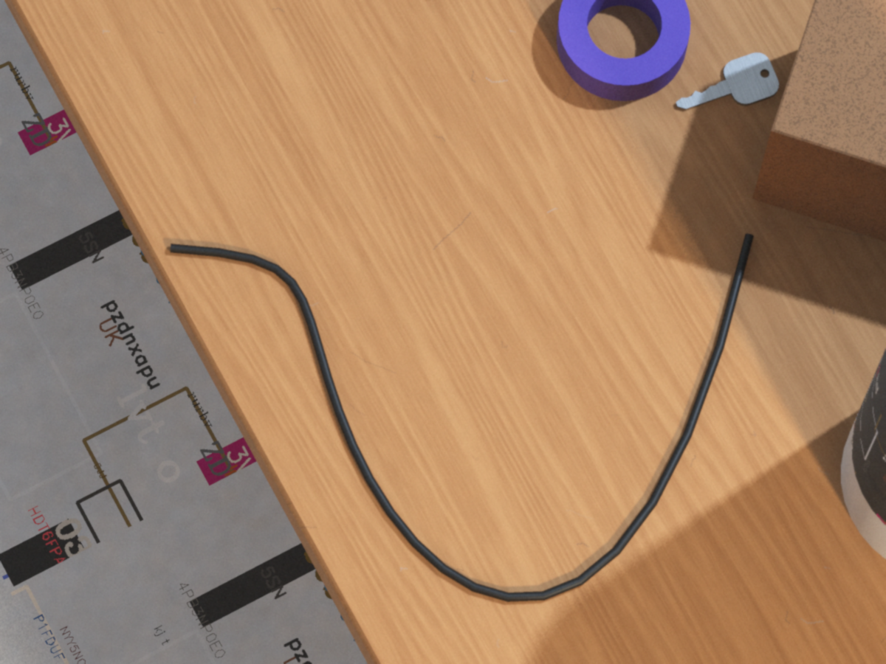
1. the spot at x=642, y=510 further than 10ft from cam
no
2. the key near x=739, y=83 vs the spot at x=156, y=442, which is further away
the spot at x=156, y=442
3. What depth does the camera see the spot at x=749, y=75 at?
5.5ft
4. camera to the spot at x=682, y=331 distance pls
5.4ft
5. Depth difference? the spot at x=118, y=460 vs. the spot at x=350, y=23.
1.9ft
